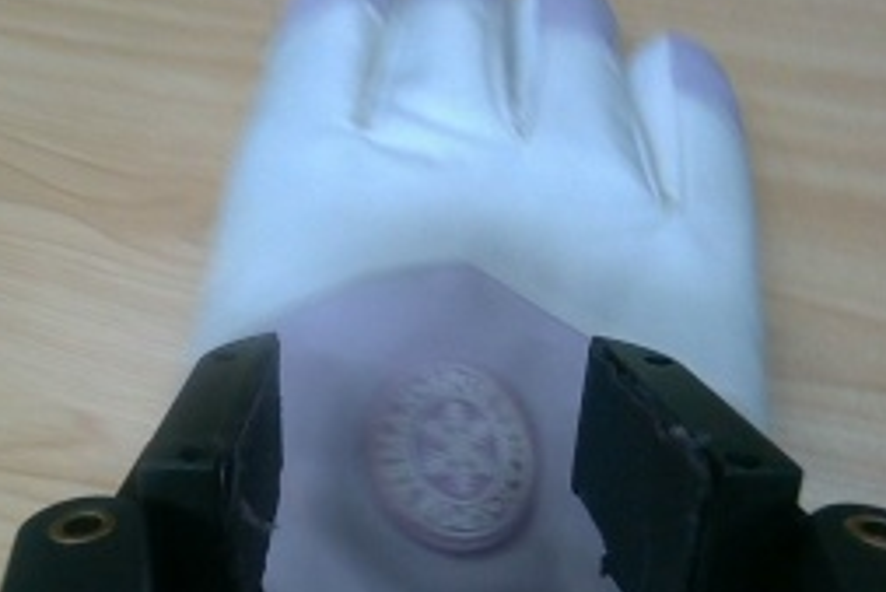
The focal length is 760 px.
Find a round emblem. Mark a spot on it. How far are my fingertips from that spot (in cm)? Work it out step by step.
Where the fingertips would meet: pixel (416, 408), depth: about 11.2 cm
Round emblem: pixel (453, 460), depth: about 11.0 cm
Ahead = object depth - fingertip depth = 11.0 - 11.2 = -0.2 cm
Right of the fingertips: about 0.5 cm
Down from the fingertips: about 0.8 cm
Total distance = sqrt(ahead^2 + right^2 + down^2) = sqrt((-0.2)^2 + 0.5^2 + 0.8^2) = 1.0 cm
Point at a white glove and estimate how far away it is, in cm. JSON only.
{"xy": [488, 208], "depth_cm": 13.5}
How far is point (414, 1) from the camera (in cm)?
17.0
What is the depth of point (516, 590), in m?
0.092
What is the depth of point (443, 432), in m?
0.111
